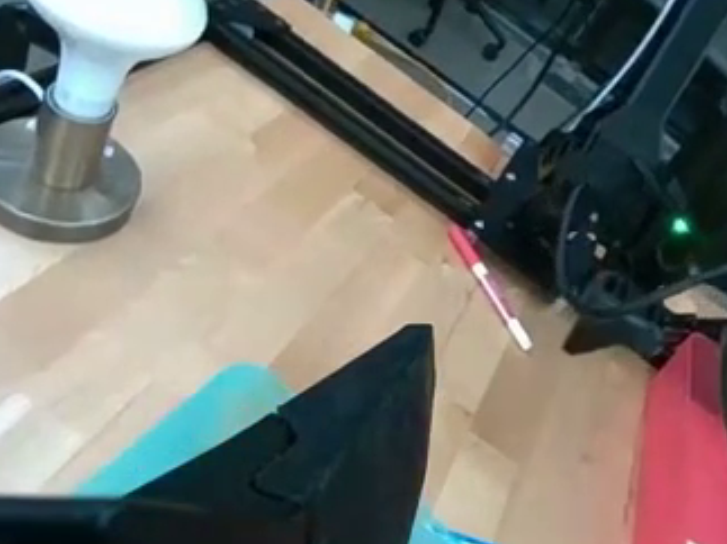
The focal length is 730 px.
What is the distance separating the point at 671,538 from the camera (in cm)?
51.5

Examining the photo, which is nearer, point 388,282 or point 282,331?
point 282,331

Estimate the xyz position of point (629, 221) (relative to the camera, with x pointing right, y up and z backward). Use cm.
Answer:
(18.7, 3.5, -49.1)

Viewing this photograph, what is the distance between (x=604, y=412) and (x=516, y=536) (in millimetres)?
167

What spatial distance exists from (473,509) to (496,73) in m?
2.543

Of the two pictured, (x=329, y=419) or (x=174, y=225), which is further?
(x=174, y=225)

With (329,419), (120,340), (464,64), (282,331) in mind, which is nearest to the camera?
(329,419)

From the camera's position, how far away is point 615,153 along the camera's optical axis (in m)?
0.533

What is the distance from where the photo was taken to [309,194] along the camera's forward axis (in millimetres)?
631

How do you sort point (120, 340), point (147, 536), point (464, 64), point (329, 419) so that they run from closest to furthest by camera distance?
1. point (147, 536)
2. point (329, 419)
3. point (120, 340)
4. point (464, 64)

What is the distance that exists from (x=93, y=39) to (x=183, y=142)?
0.214 metres

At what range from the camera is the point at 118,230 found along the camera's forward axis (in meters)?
0.522

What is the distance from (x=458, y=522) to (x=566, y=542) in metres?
0.088

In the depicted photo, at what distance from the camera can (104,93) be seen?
0.450m

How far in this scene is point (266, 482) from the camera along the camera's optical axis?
64mm

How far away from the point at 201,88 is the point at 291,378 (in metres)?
0.293

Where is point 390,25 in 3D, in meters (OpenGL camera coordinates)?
(0.104, 0.902, -2.645)

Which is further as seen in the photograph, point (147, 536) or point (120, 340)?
point (120, 340)

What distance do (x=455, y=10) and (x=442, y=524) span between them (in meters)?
2.854

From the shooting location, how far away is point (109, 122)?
47.3 centimetres

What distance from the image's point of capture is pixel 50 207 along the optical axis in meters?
0.489

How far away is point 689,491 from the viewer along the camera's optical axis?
0.588 meters

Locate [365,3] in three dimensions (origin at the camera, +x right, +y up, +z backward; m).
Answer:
(0.014, 0.989, -2.665)
